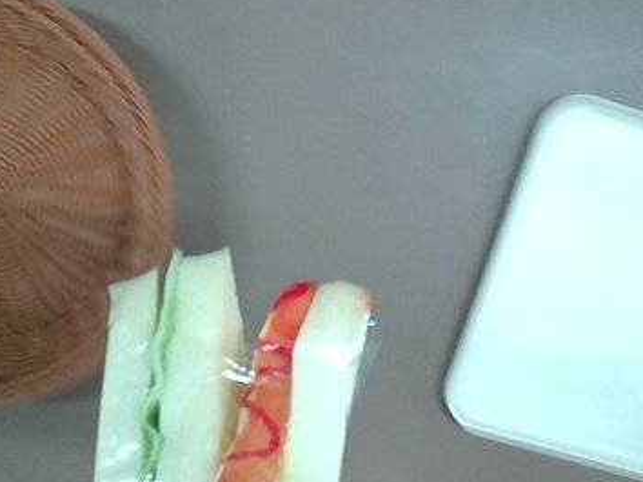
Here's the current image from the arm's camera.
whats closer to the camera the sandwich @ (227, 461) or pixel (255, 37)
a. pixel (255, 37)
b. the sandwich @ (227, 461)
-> b. the sandwich @ (227, 461)
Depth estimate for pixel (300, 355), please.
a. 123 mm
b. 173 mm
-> a. 123 mm
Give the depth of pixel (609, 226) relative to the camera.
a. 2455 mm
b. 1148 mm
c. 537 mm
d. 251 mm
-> c. 537 mm
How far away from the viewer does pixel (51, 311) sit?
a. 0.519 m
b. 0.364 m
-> a. 0.519 m
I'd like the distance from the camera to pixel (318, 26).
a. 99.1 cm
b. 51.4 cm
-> b. 51.4 cm
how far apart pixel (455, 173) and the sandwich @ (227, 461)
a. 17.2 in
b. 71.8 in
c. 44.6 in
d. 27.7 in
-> a. 17.2 in
